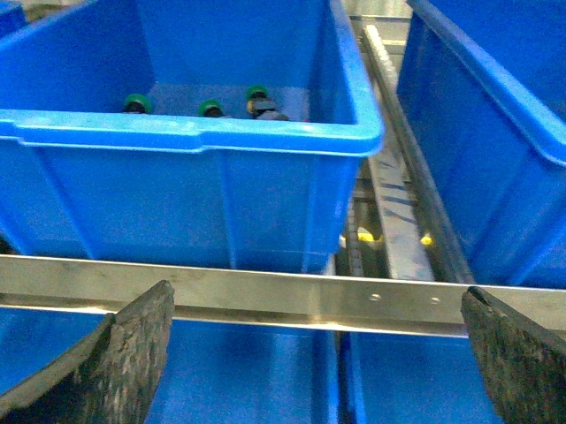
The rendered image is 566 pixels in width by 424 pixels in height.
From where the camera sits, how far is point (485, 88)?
1.010 ft

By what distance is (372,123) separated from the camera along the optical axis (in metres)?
0.228

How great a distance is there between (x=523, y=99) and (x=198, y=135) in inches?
9.55

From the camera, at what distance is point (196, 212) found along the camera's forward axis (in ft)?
0.924

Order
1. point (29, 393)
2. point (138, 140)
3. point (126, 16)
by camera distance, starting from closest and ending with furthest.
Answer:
point (29, 393) < point (138, 140) < point (126, 16)

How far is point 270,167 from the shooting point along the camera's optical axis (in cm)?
24.3

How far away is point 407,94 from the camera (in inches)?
22.68

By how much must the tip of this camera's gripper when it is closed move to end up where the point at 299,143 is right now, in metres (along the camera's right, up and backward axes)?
(0.002, 0.066, -0.116)

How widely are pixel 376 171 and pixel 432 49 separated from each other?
18.0cm

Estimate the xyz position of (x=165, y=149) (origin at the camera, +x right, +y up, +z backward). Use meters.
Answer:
(-0.072, 0.042, -0.219)

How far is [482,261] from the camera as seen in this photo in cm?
33.7

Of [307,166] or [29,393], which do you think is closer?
[29,393]

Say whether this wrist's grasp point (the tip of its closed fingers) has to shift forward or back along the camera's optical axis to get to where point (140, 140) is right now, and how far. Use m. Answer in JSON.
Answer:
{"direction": "forward", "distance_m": 0.113}

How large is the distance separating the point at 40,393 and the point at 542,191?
0.301 meters

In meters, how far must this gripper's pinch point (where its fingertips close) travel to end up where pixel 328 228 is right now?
0.193

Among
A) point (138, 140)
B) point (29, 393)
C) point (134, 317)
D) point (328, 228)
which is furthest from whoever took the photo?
point (328, 228)

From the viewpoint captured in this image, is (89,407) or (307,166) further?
(307,166)

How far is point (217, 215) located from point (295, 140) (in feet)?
0.334

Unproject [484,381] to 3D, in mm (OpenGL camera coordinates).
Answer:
(52, -43, -90)

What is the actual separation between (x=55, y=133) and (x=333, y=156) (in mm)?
176

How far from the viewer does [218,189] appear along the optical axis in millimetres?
260

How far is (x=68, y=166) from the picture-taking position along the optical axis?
250 mm

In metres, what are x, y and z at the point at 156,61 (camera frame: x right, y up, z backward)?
(-0.228, 0.283, -0.638)

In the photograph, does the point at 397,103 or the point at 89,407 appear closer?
the point at 89,407

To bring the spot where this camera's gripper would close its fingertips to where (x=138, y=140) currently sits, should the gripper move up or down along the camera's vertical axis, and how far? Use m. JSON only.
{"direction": "up", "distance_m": 0.068}

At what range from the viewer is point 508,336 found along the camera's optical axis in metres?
0.081

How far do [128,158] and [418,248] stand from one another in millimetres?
289
